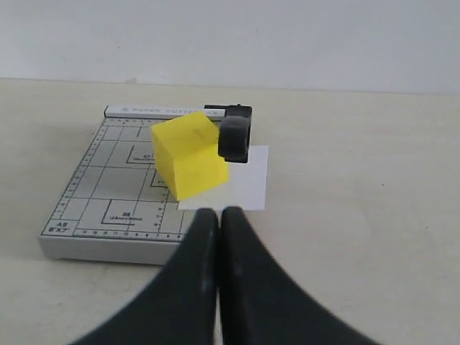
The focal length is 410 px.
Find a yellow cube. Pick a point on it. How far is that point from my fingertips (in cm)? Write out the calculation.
Where the fingertips would meet: pixel (220, 235), depth ≈ 12.0 cm
Yellow cube: pixel (190, 165), depth ≈ 41.0 cm
Forward = object depth - fingertip depth = 41.0 - 12.0 = 29.0 cm
Right of the fingertips ≈ -3.1 cm
Down from the fingertips ≈ 0.7 cm
Total distance = √(forward² + right² + down²) = √(29.0² + (-3.1)² + 0.7²) = 29.2 cm
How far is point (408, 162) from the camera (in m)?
0.534
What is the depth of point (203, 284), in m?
0.078
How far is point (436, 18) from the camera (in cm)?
60.3
